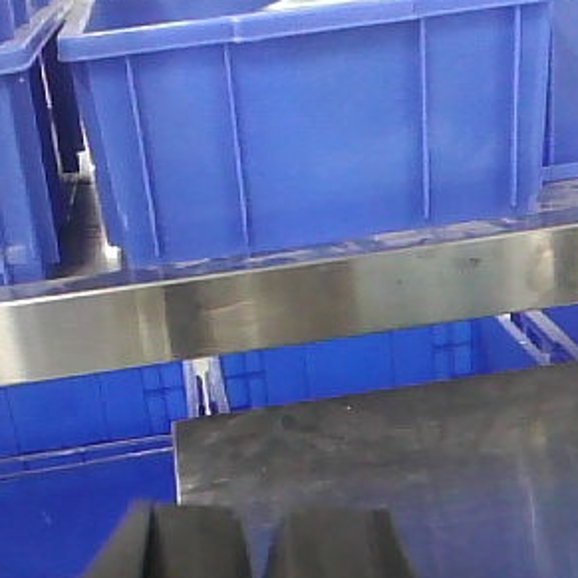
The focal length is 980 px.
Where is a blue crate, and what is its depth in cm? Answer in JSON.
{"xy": [249, 128], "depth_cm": 67.4}
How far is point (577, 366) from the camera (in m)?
0.684
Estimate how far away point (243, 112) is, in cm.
66.9
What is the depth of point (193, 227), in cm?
69.6
